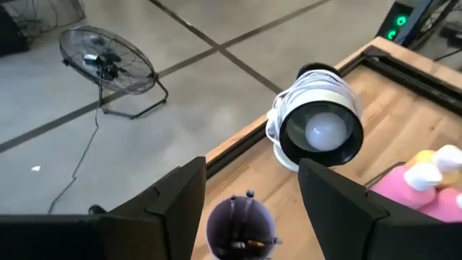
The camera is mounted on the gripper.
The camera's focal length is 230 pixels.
distance from camera to the lilac cup?
A) 263 millimeters B) 120 millimeters C) 55 millimeters D) 25 millimeters
A)
How long is a straight line from the fingertips to the paintbrush?
A) 288 millimeters B) 487 millimeters C) 171 millimeters
C)
Seen from my wrist camera, is the lilac cup above or below my line, and how far?
A) 137 millimeters up B) 137 millimeters down
B)
